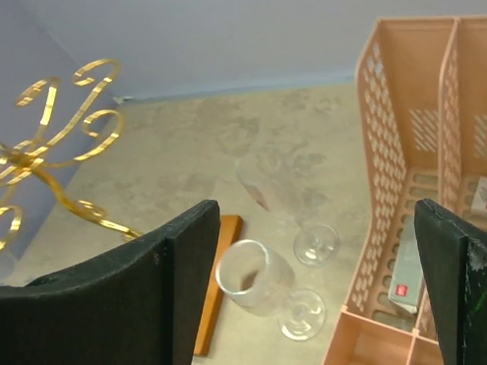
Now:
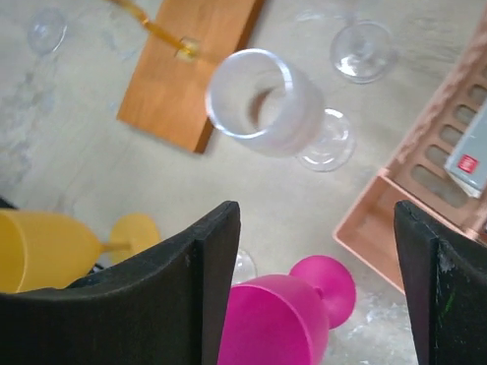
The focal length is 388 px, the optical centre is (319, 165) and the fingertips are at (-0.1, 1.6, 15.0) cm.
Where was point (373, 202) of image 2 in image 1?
[350, 349]
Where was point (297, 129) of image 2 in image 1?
[277, 285]
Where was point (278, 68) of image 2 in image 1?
[260, 249]
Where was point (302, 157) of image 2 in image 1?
[289, 333]
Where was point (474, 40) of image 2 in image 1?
[374, 211]
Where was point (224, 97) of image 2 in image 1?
[227, 276]
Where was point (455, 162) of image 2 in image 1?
[393, 292]
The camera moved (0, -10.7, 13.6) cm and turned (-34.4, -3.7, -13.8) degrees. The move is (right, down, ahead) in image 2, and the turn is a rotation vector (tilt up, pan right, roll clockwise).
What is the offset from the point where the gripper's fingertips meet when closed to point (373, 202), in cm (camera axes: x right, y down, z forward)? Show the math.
Same point in image 1: (350, 349)
Lens distortion: small
Without the rotation = (350, 349) rotated by (34.4, 3.7, 13.8) degrees = (358, 110)
Shift in y = 110 - 202 = -92 px
Pixels from centre = 110 - 165 = -55 px
Depth = (focal length × move down - pixels from centre × move ahead) / shift = (388 × (-10.7) - (-55) × 13.6) / (-92) = (-4151.6 - (-748)) / (-92) = -3403.6 / (-92) = 37.0 cm
Right of the camera = (x - centre x) × depth / focal length = (373 - 319) × 37.0 / 388 = 5.1 cm
Down from the camera = (y - centre y) × depth / focal length = (202 - 165) × 37.0 / 388 = 3.5 cm
Offset = (right, down, depth) - fingertips = (5.1, 3.5, 37.0) - (-0.1, 1.6, 15.0) = (5.2, 1.9, 22.0) cm
Is that point where the fingertips would close? no
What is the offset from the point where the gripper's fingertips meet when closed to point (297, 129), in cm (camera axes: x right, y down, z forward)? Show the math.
Same point in image 1: (277, 285)
Lens distortion: small
Without the rotation = (277, 285) rotated by (34.4, 3.7, 13.8) degrees = (304, 36)
Shift in y = 36 - 129 = -93 px
Pixels from centre = 36 - 165 = -129 px
Depth = (focal length × move down - pixels from centre × move ahead) / shift = (388 × (-10.7) - (-129) × 13.6) / (-93) = (-4151.6 - (-1754.4)) / (-93) = -2397.2 / (-93) = 25.8 cm
Right of the camera = (x - centre x) × depth / focal length = (297 - 319) × 25.8 / 388 = -1.5 cm
Down from the camera = (y - centre y) × depth / focal length = (129 - 165) × 25.8 / 388 = -2.4 cm
Offset = (right, down, depth) - fingertips = (-1.5, -2.4, 25.8) - (-0.1, 1.6, 15.0) = (-1.4, -4.0, 10.8) cm
Is that point where the fingertips would close? no
